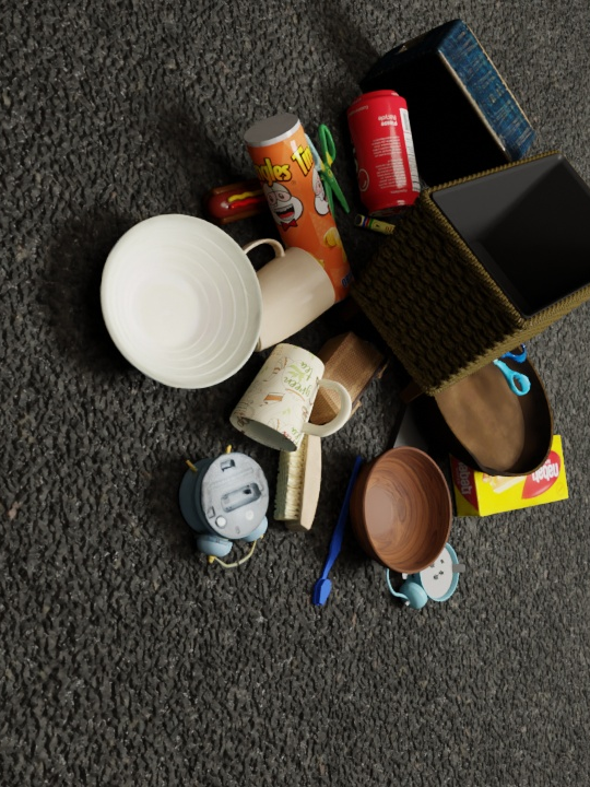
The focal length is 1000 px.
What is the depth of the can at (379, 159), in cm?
124.5
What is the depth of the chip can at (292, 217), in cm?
111.2
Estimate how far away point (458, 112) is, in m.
1.244
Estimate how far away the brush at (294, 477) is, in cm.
111.7
